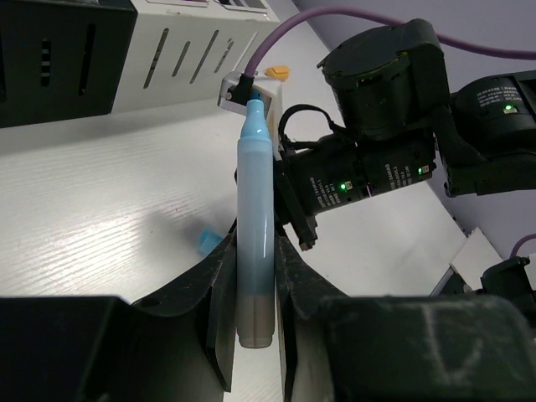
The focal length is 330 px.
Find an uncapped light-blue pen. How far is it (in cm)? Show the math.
Location: (254, 218)
Edges: (238, 222), (274, 222)
Span in pixels = 274 - 238 = 36 px
Physical span ~ 1.4 cm
Depth = focal length * physical span / span in pixels = 330 * 1.4 / 36 = 12.8 cm
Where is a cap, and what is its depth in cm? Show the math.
Location: (207, 241)
Edges: (199, 252), (214, 232)
Span in pixels = sqrt((214 - 199)**2 + (252 - 232)**2) = 25 px
Physical span ~ 2.6 cm
Depth = focal length * physical span / span in pixels = 330 * 2.6 / 25 = 34.3 cm
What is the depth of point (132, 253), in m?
0.293
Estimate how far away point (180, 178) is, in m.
0.358
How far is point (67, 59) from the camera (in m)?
0.263
